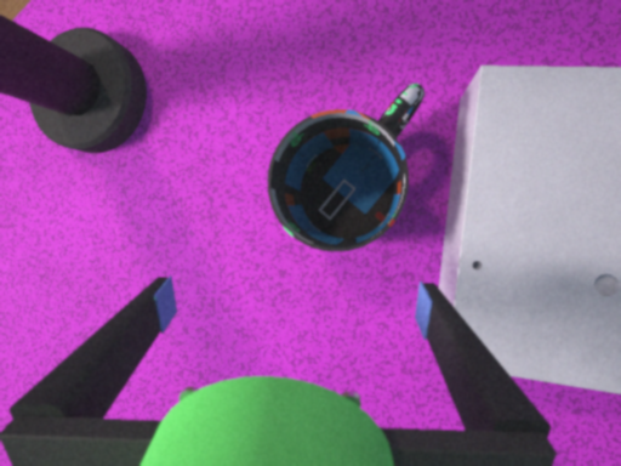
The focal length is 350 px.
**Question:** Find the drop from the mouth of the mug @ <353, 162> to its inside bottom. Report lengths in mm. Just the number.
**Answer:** 59

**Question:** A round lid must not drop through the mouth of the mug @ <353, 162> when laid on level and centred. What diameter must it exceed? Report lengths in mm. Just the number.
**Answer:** 70

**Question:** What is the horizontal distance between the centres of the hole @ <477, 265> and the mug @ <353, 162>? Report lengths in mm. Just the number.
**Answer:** 84

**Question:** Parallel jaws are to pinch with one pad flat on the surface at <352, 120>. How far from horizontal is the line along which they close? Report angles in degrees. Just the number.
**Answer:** 1

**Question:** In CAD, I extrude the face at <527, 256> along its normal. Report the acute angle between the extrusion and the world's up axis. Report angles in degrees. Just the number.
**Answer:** 0

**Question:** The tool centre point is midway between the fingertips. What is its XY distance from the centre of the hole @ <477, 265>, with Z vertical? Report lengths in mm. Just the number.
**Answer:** 85

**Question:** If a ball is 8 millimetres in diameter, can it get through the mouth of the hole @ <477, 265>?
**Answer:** nope

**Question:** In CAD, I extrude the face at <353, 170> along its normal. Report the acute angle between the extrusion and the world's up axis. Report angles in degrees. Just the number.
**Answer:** 0

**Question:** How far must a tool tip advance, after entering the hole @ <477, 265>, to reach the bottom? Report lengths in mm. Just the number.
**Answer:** 7

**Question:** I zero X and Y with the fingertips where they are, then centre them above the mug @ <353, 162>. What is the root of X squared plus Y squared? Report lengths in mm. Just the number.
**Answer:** 55

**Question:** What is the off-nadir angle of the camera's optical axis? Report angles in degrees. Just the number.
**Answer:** 11

